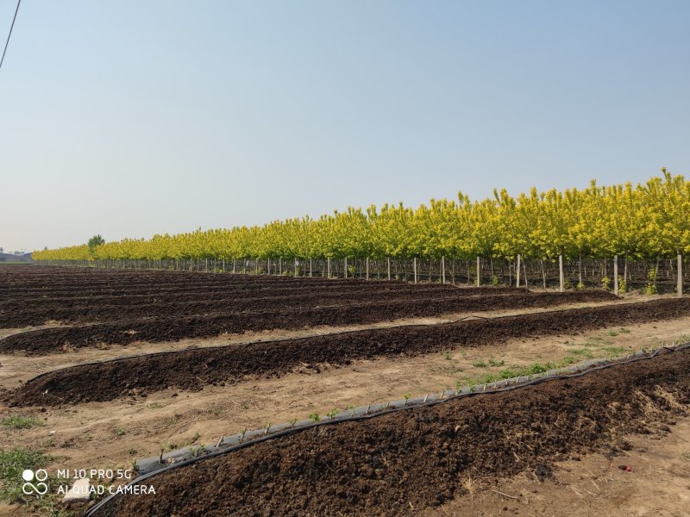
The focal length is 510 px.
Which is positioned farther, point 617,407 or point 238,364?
point 238,364

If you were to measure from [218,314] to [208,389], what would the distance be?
635cm

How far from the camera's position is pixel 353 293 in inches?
891

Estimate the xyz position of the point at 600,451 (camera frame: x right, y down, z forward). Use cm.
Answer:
(282, 213, 564)

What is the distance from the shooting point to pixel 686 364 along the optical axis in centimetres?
870

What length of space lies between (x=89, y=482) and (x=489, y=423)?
4056 mm

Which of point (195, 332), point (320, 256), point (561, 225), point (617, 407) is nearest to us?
point (617, 407)

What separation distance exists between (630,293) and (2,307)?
91.6 feet

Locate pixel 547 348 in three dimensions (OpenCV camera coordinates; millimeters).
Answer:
(4647, 2071, 11727)

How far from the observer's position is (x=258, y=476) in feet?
14.5

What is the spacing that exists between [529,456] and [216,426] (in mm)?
3611

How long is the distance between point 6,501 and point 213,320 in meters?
9.68

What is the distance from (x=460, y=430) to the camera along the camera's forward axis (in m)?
5.42

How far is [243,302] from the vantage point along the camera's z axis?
61.5ft

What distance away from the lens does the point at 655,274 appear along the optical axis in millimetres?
25641

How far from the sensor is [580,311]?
1590 cm

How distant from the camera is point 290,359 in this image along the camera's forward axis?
32.4 ft

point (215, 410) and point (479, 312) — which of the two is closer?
point (215, 410)

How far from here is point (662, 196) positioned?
2902cm

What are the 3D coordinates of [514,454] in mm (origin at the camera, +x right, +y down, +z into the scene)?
(1767, 2045, 5320)

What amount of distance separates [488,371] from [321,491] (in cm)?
572

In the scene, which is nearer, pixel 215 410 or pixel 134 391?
pixel 215 410

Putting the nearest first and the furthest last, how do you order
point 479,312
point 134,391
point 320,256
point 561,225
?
1. point 134,391
2. point 479,312
3. point 561,225
4. point 320,256
